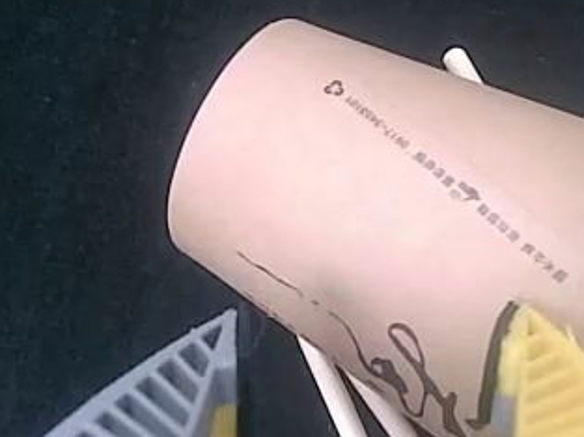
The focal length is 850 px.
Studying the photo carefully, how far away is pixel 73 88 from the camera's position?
7.76 inches

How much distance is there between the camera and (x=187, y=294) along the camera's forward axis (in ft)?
0.632

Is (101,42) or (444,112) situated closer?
(444,112)

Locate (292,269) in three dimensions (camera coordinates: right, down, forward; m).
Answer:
(0.000, 0.009, 0.149)

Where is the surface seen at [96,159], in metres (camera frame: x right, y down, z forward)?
(-0.044, -0.013, 0.196)

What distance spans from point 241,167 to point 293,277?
0.071 feet

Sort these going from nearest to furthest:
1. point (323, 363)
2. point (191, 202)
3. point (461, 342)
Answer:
point (461, 342), point (191, 202), point (323, 363)

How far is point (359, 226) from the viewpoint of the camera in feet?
0.462

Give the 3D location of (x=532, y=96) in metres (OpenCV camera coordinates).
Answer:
(0.057, -0.029, 0.198)

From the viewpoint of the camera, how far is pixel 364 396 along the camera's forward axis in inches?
7.44

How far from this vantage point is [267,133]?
0.149 metres

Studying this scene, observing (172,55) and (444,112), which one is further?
(172,55)

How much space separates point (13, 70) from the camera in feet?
0.648

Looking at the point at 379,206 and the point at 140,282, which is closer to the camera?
the point at 379,206

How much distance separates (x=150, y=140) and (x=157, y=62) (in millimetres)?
18

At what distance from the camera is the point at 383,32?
200 millimetres

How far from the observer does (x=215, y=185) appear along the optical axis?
6.02 inches

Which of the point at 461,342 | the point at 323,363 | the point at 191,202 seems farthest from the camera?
the point at 323,363

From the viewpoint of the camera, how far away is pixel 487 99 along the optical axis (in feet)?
0.486

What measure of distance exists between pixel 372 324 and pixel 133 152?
0.263 feet

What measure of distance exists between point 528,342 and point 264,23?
0.358ft

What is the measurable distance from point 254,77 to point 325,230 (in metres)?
0.032
